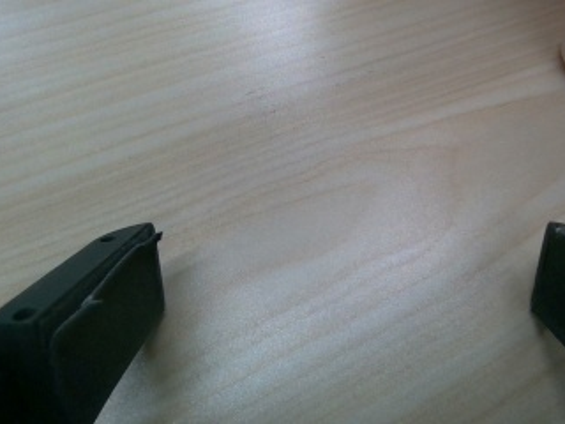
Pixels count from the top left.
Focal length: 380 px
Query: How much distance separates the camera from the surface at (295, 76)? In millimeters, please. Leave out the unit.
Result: 133
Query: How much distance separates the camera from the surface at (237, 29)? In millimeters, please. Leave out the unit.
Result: 145
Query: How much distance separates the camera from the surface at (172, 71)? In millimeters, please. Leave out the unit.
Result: 137
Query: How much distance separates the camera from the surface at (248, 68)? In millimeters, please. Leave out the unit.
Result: 136
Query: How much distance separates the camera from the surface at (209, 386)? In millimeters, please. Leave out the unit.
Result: 91
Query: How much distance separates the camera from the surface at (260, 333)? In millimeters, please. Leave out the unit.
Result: 96
